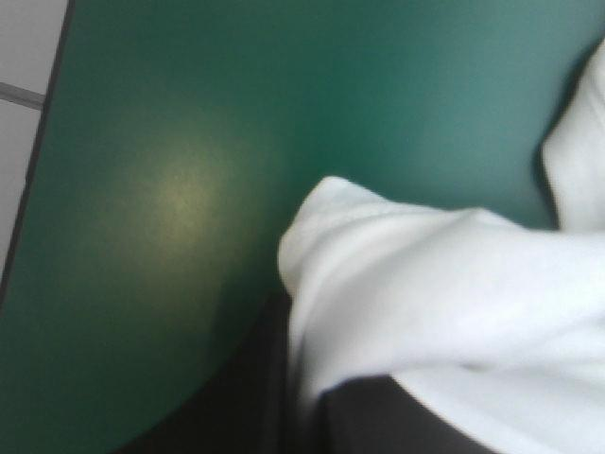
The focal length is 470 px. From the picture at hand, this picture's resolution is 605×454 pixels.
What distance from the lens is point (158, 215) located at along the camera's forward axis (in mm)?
157

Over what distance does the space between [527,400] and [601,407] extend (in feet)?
0.06

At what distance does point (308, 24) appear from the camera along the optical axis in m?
0.15

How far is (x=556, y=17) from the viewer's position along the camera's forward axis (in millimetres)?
139

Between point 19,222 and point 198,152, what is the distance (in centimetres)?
6.9

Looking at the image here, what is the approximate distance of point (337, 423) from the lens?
0.214 feet

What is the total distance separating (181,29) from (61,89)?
0.05m

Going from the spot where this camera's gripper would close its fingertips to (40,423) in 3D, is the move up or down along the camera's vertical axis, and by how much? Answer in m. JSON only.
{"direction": "down", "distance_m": 0.046}

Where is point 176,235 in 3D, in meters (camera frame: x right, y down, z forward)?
(-0.041, 0.011, 0.157)

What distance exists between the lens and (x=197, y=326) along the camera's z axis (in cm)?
15.8

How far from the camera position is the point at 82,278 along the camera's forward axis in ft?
0.53

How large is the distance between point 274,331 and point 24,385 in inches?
4.87

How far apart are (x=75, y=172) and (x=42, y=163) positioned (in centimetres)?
1.2

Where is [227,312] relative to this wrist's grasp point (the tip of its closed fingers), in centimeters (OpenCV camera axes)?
(-2.5, 0.5, 3.6)

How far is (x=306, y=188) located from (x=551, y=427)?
9.0 cm

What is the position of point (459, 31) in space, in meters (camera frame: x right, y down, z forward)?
(0.049, -0.052, 0.143)

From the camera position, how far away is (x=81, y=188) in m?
0.16

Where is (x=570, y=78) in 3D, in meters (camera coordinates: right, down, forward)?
(0.080, -0.037, 0.140)

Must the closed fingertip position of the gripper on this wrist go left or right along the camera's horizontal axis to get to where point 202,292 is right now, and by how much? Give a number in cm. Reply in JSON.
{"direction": "left", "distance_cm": 3.4}

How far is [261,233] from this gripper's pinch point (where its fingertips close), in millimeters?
42

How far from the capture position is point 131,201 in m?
0.16

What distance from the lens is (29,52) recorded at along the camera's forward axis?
0.527 feet
